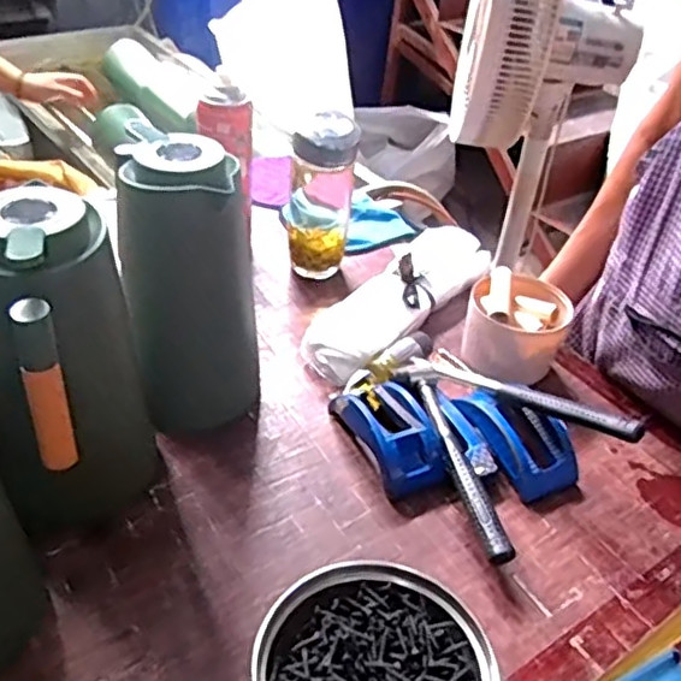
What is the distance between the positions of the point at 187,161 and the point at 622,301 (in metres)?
0.458

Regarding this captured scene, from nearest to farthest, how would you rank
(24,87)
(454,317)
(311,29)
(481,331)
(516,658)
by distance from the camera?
(516,658), (481,331), (454,317), (24,87), (311,29)

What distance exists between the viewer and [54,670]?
506mm

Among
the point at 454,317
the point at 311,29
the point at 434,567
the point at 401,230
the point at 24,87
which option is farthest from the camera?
the point at 311,29

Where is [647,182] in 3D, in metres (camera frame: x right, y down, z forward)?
(0.300, -0.154, 0.709)

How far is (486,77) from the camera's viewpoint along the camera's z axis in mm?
1020

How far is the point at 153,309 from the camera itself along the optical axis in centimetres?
65.6

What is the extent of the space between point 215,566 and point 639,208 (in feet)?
1.716

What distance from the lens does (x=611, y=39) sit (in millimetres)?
1077

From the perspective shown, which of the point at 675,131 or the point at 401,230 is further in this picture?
the point at 401,230

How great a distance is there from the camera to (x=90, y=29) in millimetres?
2156

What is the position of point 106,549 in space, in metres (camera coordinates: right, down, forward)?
(-0.186, 0.166, 0.579)

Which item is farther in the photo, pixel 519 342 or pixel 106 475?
pixel 519 342

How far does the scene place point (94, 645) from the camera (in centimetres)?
52.0

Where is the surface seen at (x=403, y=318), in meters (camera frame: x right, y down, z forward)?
(0.070, -0.025, 0.810)

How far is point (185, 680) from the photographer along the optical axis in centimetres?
50.3

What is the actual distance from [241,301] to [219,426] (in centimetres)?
12.3

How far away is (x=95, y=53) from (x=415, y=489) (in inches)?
78.55

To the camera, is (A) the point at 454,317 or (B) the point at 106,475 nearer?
(B) the point at 106,475

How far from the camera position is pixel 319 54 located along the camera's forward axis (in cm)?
205.0

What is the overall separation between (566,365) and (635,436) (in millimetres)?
221

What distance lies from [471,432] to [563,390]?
0.511ft

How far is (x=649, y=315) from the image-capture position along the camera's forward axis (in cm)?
70.9
